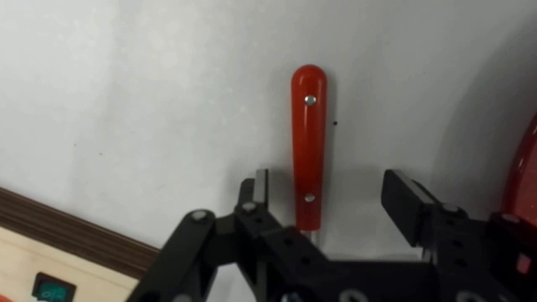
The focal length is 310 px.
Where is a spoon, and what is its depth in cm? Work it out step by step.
Pixel: (309, 142)
Edge pixels: (292, 153), (324, 153)
Apparent size = 324 - 292 = 32 px
True size: about 1.6 cm
Distance from the camera = focal length * true size / apparent size = 310 * 1.6 / 32 = 15.5 cm
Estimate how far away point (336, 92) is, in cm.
15.7
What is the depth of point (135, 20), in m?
0.154
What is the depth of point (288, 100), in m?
0.160
